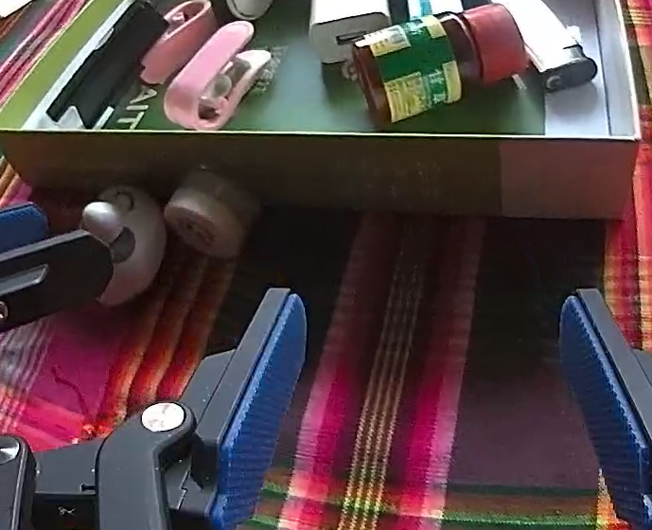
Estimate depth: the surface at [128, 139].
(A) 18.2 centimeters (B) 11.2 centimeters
A
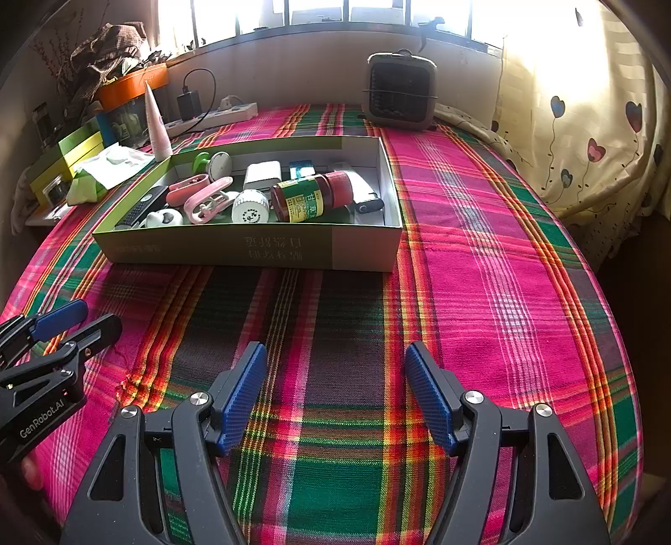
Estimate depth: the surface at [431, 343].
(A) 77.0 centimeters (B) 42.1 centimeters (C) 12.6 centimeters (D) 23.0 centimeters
C
